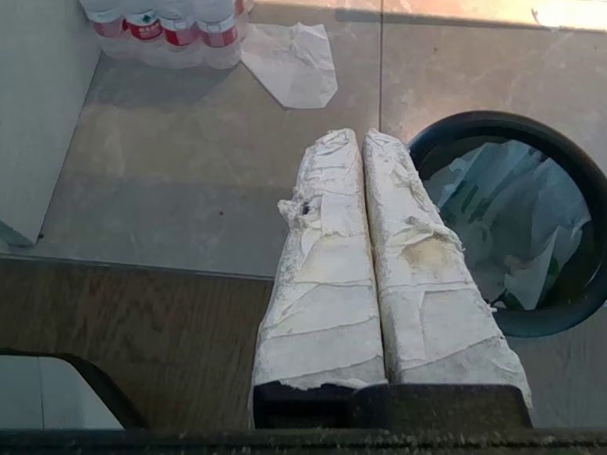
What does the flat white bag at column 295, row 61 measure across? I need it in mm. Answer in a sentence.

The physical width of the flat white bag at column 295, row 61 comes out to 160 mm.

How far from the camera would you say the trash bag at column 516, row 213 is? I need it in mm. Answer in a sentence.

The distance between the lens and the trash bag at column 516, row 213 is 540 mm.

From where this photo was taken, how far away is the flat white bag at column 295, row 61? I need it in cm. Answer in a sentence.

Relative to the camera, the flat white bag at column 295, row 61 sits at a depth of 93.5 cm.

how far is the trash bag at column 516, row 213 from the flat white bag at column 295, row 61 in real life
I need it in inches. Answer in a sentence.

From the flat white bag at column 295, row 61 to the trash bag at column 516, row 213 it is 21.1 in.

